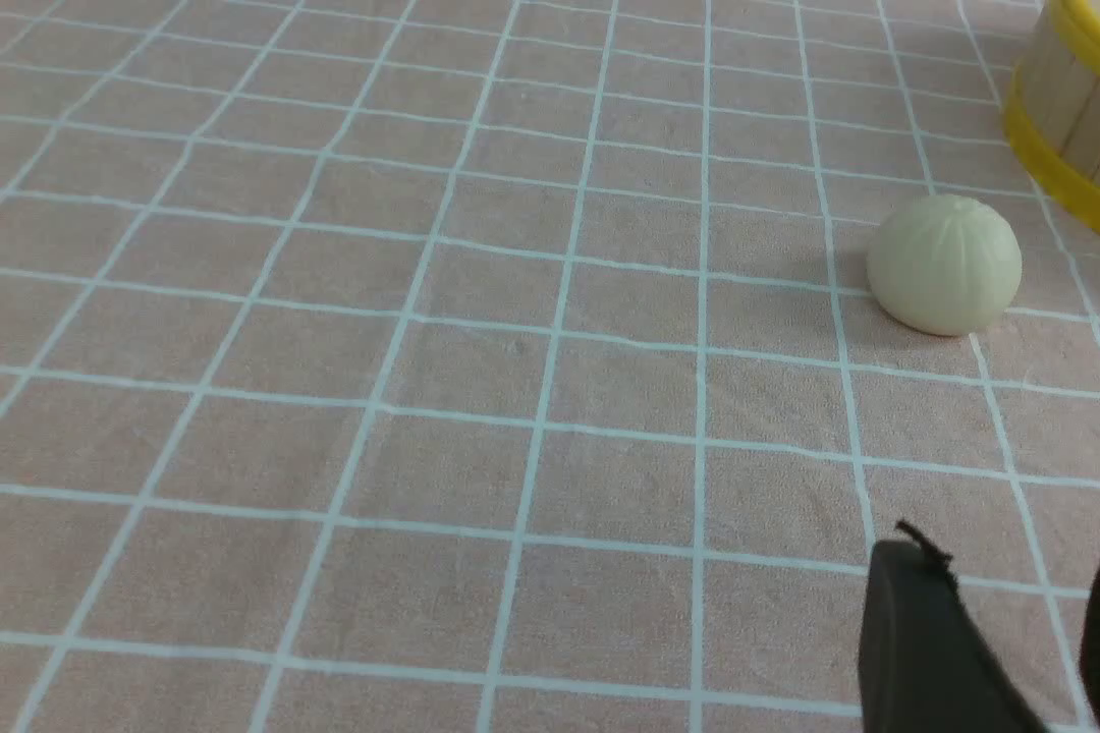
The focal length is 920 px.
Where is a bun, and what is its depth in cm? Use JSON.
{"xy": [944, 265], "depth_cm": 30.4}
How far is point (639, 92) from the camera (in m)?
0.415
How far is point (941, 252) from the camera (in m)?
0.303
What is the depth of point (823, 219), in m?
0.362
